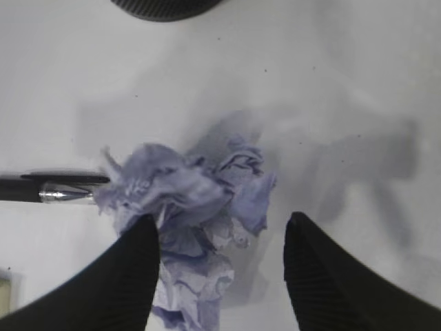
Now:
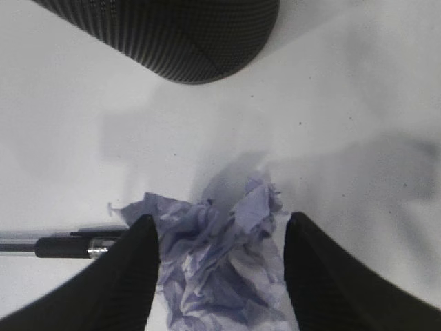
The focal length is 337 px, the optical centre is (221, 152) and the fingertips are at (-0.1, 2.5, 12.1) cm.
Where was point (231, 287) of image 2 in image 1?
[195, 237]
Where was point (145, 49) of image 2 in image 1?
out of view
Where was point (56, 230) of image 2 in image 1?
[5, 173]
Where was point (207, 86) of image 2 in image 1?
[173, 25]
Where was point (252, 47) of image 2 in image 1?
out of view
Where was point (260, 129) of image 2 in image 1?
[232, 76]
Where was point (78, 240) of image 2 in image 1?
[28, 183]
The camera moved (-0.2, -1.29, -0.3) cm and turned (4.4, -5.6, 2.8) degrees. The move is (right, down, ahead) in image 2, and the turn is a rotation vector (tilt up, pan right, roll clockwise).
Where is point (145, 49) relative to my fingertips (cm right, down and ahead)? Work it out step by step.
Match in image 1: out of view, so can't triangulate
Depth by eye ≈ 11.1 cm
Right of the camera = (x - centre x) * depth / focal length = (145 - 221) * 11.1 / 337 = -2.5 cm
Down from the camera = (y - centre y) * depth / focal length = (49 - 152) * 11.1 / 337 = -3.4 cm
Offset = (right, down, depth) - fingertips = (-2.5, -3.4, 11.1) - (-0.1, 2.5, 12.1) = (-2.4, -5.9, -1.0) cm
Between the fingers? no
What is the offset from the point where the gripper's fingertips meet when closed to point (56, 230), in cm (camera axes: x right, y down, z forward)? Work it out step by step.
Match in image 1: (5, 173)
Lens distortion: small
Corrected for the turn = (5, 173) rotated by (-4.4, 5.6, -2.8) degrees = (49, 207)
Shift in y = 207 - 230 = -23 px
Pixels from centre = 207 - 152 = 55 px
Depth = (focal length * move down - pixels from centre * move ahead) / shift = (337 * (-1.29) - 55 * (-0.3)) / (-23) = (-434.73 - (-16.5)) / (-23) = -418.23 / (-23) = 18.2 cm
Right of the camera = (x - centre x) * depth / focal length = (56 - 221) * 18.2 / 337 = -8.9 cm
Down from the camera = (y - centre y) * depth / focal length = (230 - 152) * 18.2 / 337 = 4.2 cm
Offset = (right, down, depth) - fingertips = (-8.9, 4.2, 18.2) - (-0.1, 2.5, 12.1) = (-8.8, 1.7, 6.1) cm
Between the fingers? no
